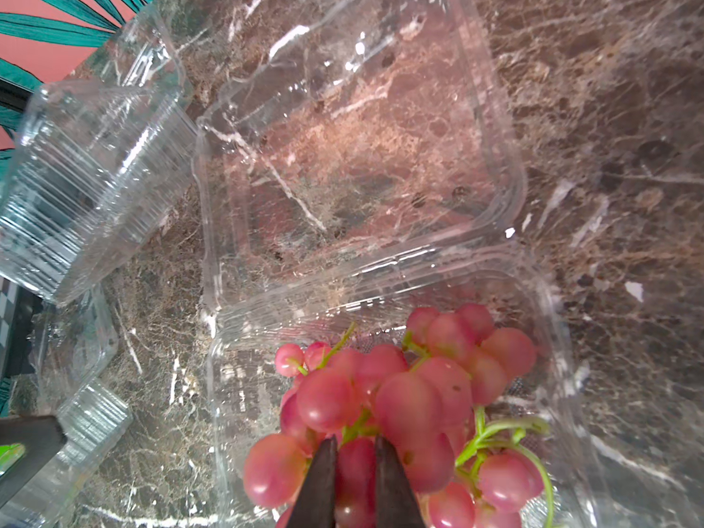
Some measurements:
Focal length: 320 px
[request] I'd like to know which is nearer the camera: the surface at [545, 147] or the surface at [259, 56].
1: the surface at [259, 56]
2: the surface at [545, 147]
[reply] 2
[request] distance from camera to the surface at [223, 383]?
1: 7 inches
2: 10 inches
[reply] 2
[request] How far off is the surface at [588, 467] from whoever took this picture?
1: 9 inches
2: 5 inches
3: 15 inches
4: 3 inches
[reply] 2
[request] How far from the surface at [545, 147] is the surface at [223, 383]?
1: 10 inches
2: 6 inches
[reply] 1
